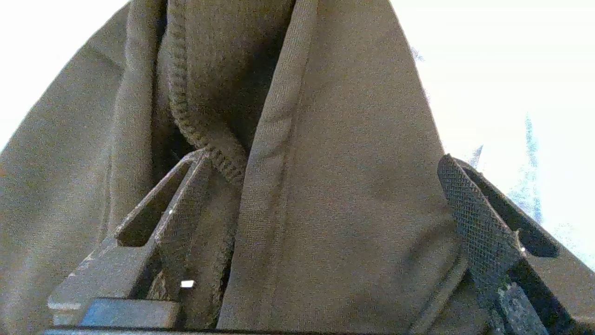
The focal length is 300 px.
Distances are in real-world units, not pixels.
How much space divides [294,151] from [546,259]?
101mm

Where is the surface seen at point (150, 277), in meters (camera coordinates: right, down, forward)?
(-0.035, 0.026, 0.072)

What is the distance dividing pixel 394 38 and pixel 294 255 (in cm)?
13.4

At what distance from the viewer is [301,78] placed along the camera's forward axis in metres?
0.15

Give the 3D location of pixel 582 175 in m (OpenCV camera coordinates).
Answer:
(0.156, 0.004, 0.163)

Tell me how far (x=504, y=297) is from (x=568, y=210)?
11.9 centimetres

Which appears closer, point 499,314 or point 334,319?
point 499,314

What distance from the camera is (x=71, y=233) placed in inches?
5.17

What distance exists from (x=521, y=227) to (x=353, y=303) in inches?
2.83

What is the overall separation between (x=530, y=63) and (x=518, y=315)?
17.6 centimetres

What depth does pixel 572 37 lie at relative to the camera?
0.19 metres

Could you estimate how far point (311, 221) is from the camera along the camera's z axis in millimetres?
136

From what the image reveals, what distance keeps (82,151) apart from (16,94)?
69 millimetres

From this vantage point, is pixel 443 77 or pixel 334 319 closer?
pixel 334 319

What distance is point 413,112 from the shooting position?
158mm

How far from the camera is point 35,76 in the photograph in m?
0.18

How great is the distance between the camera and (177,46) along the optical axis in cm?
12.2

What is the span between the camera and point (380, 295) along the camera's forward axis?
0.13m

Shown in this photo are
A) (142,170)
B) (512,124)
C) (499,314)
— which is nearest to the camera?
(499,314)

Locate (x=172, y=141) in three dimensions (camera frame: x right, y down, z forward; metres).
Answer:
(-0.059, -0.013, 0.140)

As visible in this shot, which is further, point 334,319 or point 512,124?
point 512,124

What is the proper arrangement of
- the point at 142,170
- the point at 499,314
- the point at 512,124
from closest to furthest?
the point at 499,314 < the point at 142,170 < the point at 512,124

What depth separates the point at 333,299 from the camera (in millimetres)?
127
